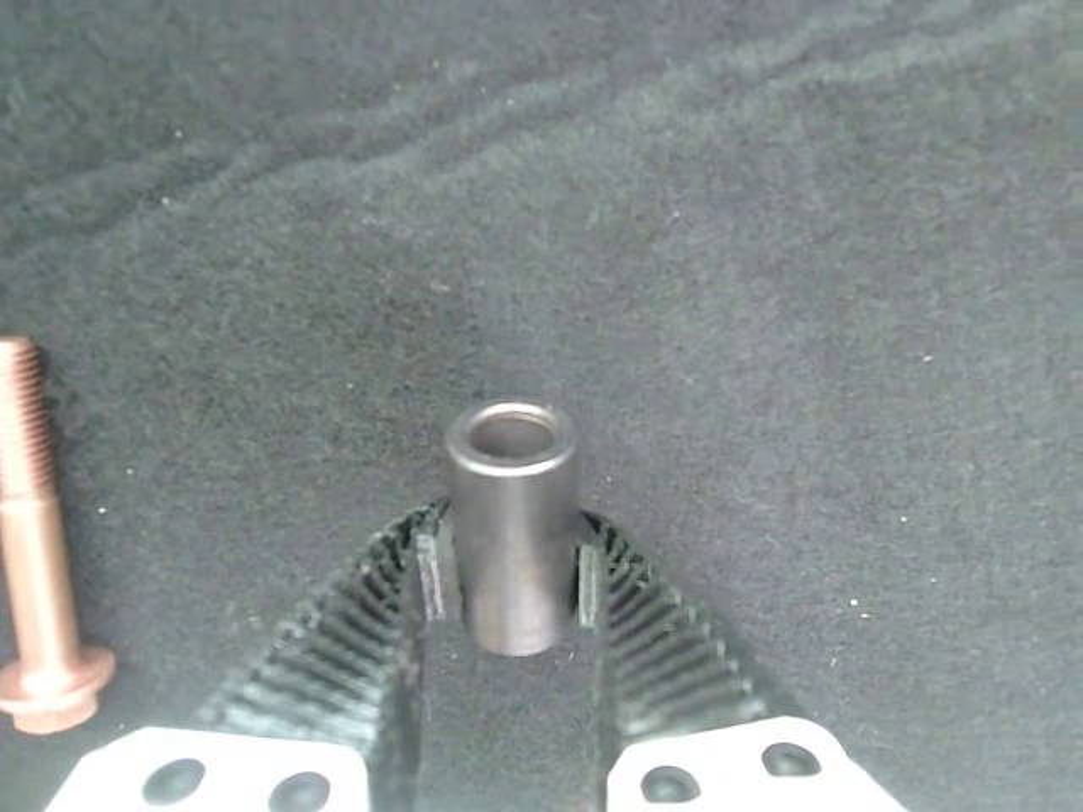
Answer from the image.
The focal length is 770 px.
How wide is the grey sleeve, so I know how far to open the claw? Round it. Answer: 2 centimetres
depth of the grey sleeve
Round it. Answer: 11 centimetres
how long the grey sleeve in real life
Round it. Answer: 4 centimetres
